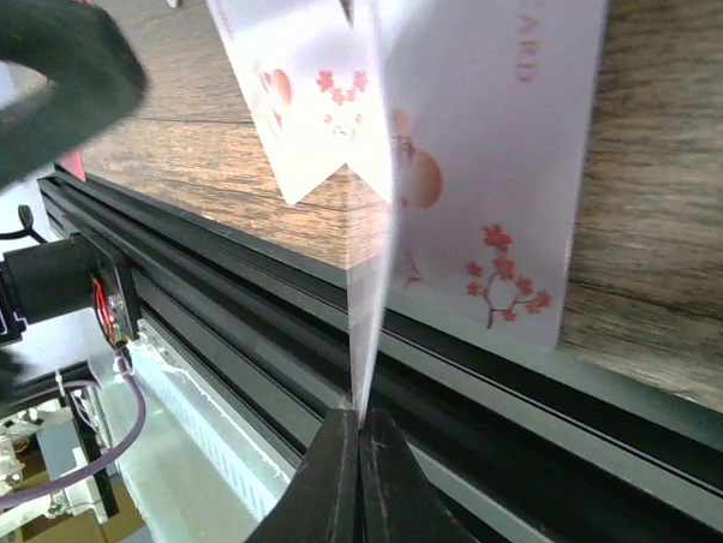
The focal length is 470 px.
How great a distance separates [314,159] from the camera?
0.132 metres

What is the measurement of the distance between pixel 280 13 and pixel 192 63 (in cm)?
6.5

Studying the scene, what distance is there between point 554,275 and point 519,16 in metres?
0.045

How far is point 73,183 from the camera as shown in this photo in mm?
443

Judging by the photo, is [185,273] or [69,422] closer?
[185,273]

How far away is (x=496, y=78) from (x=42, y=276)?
0.394 metres

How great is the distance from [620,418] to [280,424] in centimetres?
14.2

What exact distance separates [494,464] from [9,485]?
1.375 metres

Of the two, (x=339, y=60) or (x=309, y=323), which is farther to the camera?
(x=309, y=323)

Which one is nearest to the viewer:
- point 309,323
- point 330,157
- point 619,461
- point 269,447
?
point 619,461

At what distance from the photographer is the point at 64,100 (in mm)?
76

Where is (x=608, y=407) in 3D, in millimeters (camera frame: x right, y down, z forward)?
(56, 31, 107)

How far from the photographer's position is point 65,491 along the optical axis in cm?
113.4

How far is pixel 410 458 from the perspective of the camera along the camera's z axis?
7.1 cm

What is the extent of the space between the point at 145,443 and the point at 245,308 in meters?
0.362

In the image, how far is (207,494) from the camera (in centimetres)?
33.6

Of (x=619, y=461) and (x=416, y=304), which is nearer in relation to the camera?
(x=619, y=461)

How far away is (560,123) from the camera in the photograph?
0.256ft

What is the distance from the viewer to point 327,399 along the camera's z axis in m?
0.162

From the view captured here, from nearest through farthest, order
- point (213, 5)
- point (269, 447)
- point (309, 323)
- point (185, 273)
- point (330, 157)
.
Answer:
point (330, 157) < point (213, 5) < point (309, 323) < point (269, 447) < point (185, 273)

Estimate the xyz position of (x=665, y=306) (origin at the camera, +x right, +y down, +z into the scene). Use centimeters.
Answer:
(4.8, 0.6, 7.4)

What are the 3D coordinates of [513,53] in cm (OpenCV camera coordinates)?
(2.6, -3.8, 8.1)

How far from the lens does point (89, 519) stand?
11.662 ft
